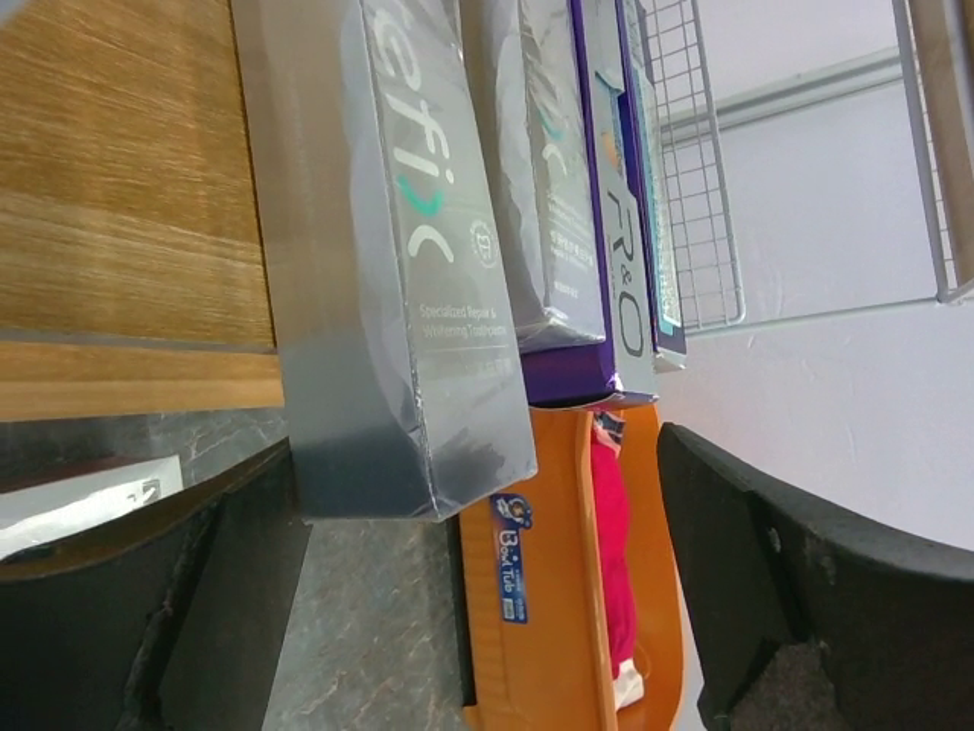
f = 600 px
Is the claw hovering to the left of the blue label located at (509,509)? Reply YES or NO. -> YES
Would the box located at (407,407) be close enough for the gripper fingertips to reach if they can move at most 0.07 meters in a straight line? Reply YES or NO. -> YES
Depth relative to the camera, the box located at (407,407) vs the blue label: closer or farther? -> Closer
